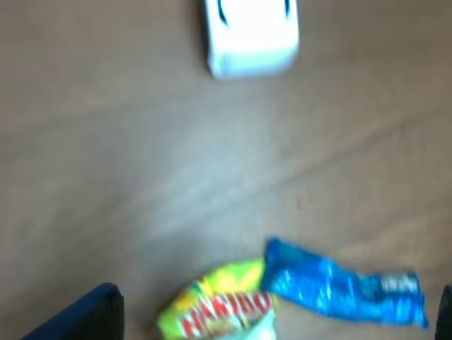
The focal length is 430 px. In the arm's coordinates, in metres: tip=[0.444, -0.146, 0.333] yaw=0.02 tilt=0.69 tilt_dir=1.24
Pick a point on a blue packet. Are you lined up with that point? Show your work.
Blue packet: at (346, 294)
Going straight down, the gripper lands at: (177, 252)
Error right in the picture ≈ 0.164 m
Error up in the picture ≈ -0.038 m
Picture right, in the arm's axes = (cos(yaw), sin(yaw)) = (cos(0.02), sin(0.02)) = (1.000, 0.020)
Picture up, in the arm's axes = (-sin(yaw), cos(yaw)) = (-0.020, 1.000)
Move = error right × picture right + error up × picture up = 0.164 × (1.000, 0.020) + (-0.038) × (-0.020, 1.000) = (0.165, -0.035) m
New position = tip + move = (0.444, -0.146) + (0.165, -0.035) = (0.609, -0.181) m
Distance to move = √(0.165² + (-0.035)²) = 0.169 m
Lined up (within 0.02 m)? 0.169 ≥ 0.02, so no
